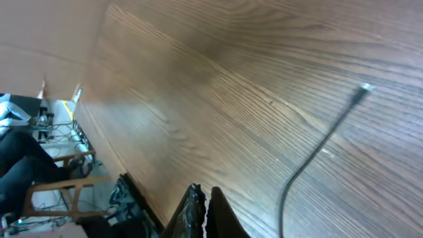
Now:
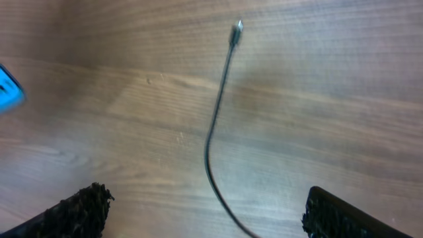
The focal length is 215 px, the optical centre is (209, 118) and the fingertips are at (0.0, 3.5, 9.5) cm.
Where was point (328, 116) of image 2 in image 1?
out of view
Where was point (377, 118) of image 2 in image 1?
out of view
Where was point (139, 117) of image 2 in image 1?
[246, 127]
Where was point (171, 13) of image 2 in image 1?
[324, 58]
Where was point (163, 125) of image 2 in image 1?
[264, 145]
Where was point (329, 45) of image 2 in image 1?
out of view
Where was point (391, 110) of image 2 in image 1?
out of view
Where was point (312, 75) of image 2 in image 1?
out of view
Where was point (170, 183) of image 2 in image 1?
[243, 194]
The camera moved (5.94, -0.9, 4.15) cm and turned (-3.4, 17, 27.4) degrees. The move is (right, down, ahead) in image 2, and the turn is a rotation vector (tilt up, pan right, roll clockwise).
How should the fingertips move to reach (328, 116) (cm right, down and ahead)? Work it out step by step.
In image 1: out of view, so can't triangulate
Depth by eye ≈ 25.1 cm
Right of the camera = (x - centre x) * depth / focal length = (328 - 209) * 25.1 / 215 = 13.9 cm
Down from the camera = (y - centre y) * depth / focal length = (116 - 118) * 25.1 / 215 = -0.2 cm
From the fingertips = (right, down, depth) - fingertips = (13.9, -0.2, 25.1) - (0.0, 3.5, 9.5) = (13.9, -3.7, 15.6) cm
Would closing now pinch that exact spot? no
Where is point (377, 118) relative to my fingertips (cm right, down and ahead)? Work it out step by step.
In image 1: out of view, so can't triangulate
Depth by eye ≈ 23.6 cm
Right of the camera ≈ 18.6 cm
Down from the camera ≈ 0.0 cm
From the fingertips = (right, down, depth) - fingertips = (18.6, 0.0, 23.6) - (0.0, 3.5, 9.5) = (18.6, -3.5, 14.1) cm
Would closing now pinch that exact spot? no
